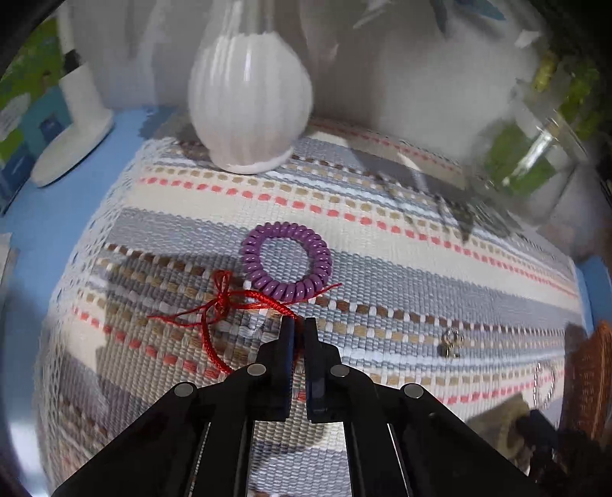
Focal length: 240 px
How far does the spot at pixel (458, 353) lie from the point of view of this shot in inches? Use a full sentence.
Judging by eye, the spot at pixel (458, 353) is 5 inches from the camera.

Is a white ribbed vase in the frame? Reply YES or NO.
YES

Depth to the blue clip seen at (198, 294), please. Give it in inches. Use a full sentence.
I can't spot any blue clip.

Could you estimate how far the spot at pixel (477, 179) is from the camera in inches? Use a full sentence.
Judging by eye, the spot at pixel (477, 179) is 7 inches from the camera.

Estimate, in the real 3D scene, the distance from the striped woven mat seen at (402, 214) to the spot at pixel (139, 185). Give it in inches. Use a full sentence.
The estimated distance from the spot at pixel (139, 185) to the striped woven mat seen at (402, 214) is 9 inches.

